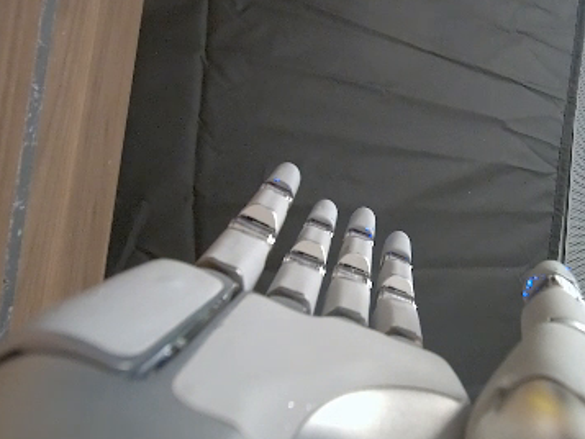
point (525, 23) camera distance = 68.5 cm
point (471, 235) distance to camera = 66.2 cm
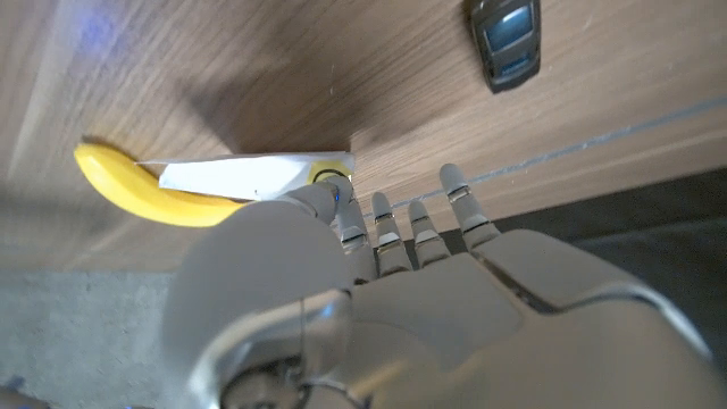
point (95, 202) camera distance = 28.5 cm
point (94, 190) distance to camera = 26.1 cm
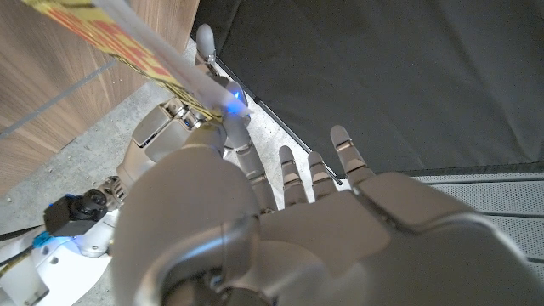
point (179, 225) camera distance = 4.7 cm
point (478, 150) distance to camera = 48.5 cm
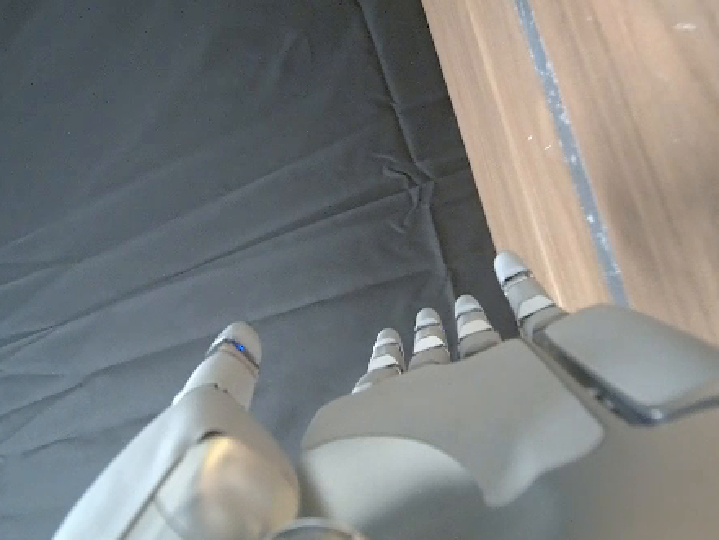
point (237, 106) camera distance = 58.0 cm
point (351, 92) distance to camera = 54.7 cm
